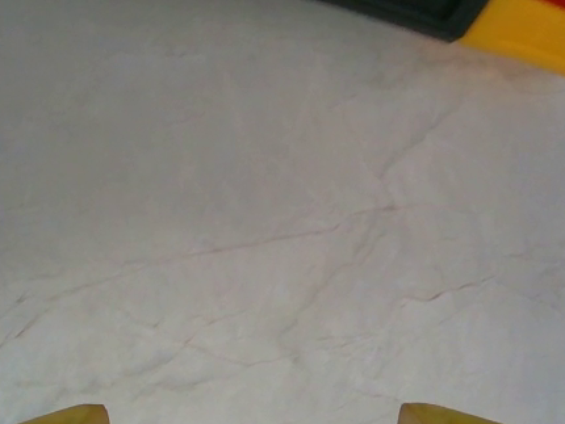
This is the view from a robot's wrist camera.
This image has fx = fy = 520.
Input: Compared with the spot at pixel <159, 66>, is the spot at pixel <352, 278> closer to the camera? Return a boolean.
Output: false
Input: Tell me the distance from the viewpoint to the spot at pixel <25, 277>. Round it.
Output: 17 cm
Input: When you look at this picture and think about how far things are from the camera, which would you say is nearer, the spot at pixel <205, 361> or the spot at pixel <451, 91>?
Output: the spot at pixel <205, 361>
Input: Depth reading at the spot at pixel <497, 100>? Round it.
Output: 31 cm
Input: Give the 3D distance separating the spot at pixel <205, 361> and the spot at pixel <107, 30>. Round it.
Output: 13 cm
